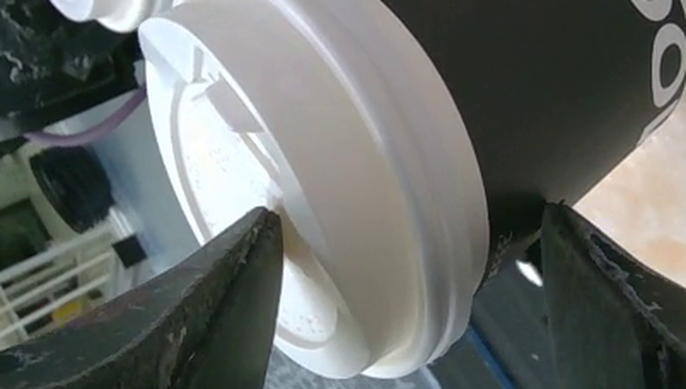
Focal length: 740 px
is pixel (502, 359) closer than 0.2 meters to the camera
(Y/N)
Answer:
N
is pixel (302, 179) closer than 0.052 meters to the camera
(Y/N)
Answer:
N
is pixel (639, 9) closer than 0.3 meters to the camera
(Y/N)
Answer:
Y
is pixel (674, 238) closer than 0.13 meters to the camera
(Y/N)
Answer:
N
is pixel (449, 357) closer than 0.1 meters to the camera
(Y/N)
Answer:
N
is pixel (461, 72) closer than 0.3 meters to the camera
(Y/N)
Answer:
Y
